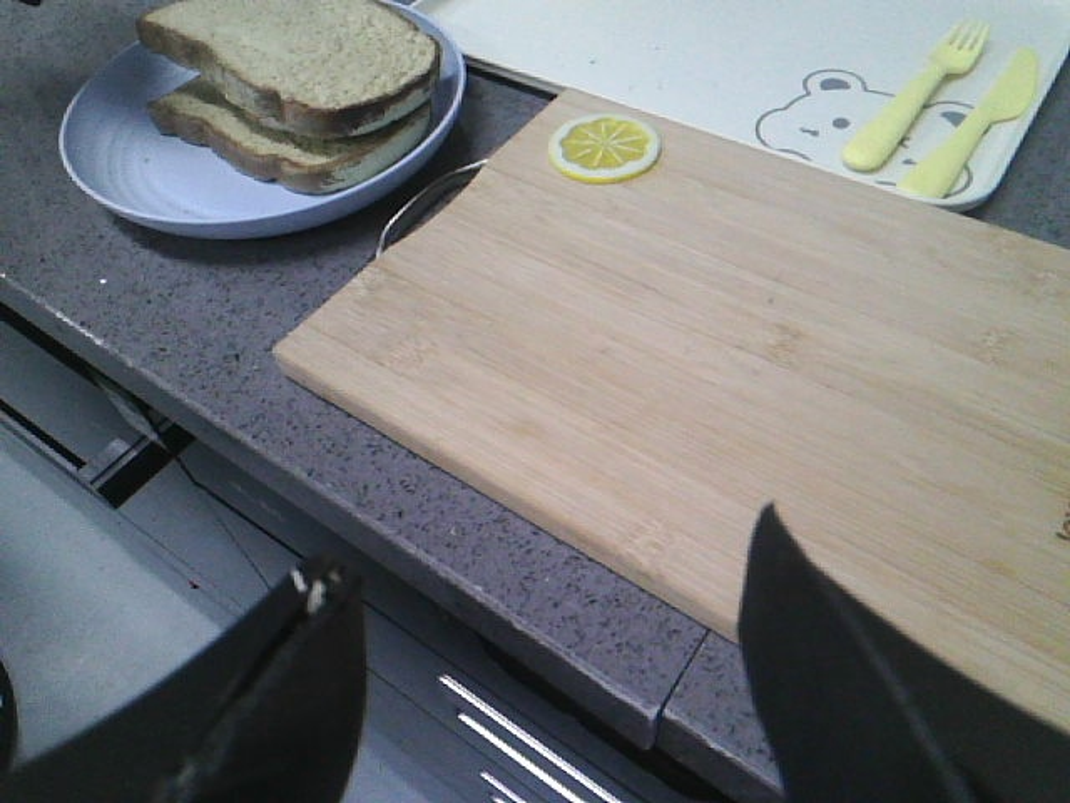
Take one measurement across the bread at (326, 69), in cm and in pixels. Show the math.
Physical size ≈ 12.9 cm
Edges: (194, 69), (437, 69)
Size in pixels = 437 - 194 = 243 px
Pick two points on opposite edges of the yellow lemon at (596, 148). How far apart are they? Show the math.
Physical size ≈ 5.8 cm
Edges: (549, 148), (659, 148)
Size in pixels = 659 - 549 = 110 px
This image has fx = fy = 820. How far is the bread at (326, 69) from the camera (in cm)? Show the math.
Depth = focal length * physical size / size in pixels = 820 * 12.9 / 243 = 43.5 cm
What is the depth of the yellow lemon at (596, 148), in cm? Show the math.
Depth = focal length * physical size / size in pixels = 820 * 5.8 / 110 = 43.2 cm
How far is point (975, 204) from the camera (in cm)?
40.7
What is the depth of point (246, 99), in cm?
43.0
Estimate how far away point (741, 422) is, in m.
0.324
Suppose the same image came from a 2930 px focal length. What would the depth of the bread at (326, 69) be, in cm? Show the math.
Depth = focal length * physical size / size in pixels = 2930 * 12.9 / 243 = 155.5 cm
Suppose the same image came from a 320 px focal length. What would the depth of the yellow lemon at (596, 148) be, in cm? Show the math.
Depth = focal length * physical size / size in pixels = 320 * 5.8 / 110 = 16.9 cm
